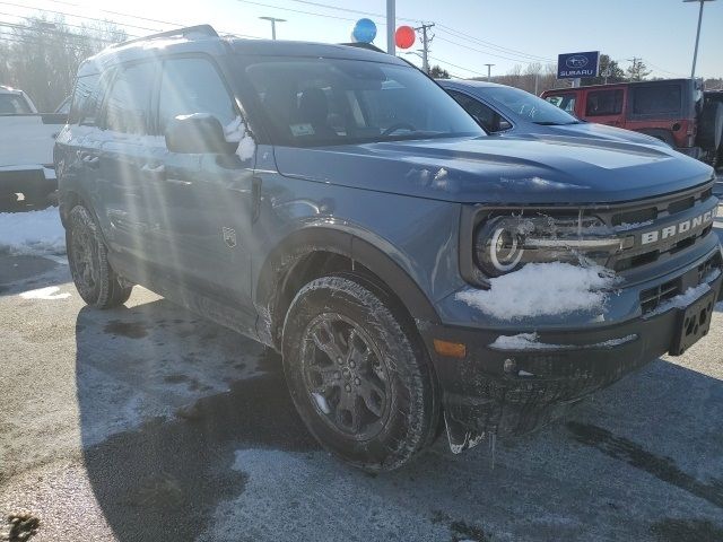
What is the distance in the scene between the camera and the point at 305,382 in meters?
2.74

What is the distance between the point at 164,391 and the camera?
133 inches

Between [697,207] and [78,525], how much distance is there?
2944 millimetres

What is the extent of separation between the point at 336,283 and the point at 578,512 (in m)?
1.33

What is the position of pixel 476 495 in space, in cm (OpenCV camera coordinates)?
(48, 93, 241)

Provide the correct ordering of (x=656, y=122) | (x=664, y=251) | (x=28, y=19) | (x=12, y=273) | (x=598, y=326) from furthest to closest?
(x=28, y=19), (x=656, y=122), (x=12, y=273), (x=664, y=251), (x=598, y=326)

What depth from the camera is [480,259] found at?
2010 millimetres

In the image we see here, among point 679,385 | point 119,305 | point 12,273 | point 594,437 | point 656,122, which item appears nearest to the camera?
point 594,437

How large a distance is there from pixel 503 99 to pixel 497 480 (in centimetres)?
527

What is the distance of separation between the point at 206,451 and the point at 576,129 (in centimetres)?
554

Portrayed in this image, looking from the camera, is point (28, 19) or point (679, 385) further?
point (28, 19)

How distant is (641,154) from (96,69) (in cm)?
400

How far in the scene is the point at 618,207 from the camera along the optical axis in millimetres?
2076

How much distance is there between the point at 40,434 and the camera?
2.92 metres

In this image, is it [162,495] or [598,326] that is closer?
[598,326]

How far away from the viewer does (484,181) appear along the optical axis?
203 cm

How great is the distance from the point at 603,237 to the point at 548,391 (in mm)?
571

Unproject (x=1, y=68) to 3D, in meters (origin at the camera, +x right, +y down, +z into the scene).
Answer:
(-28.97, -16.33, 46.62)

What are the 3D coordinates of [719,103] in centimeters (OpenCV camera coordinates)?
(682, -320, 1105)

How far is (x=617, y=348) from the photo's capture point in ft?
6.61

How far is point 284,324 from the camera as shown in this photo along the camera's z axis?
2.79m

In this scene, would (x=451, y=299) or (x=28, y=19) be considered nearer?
(x=451, y=299)

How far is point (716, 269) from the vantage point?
281 centimetres
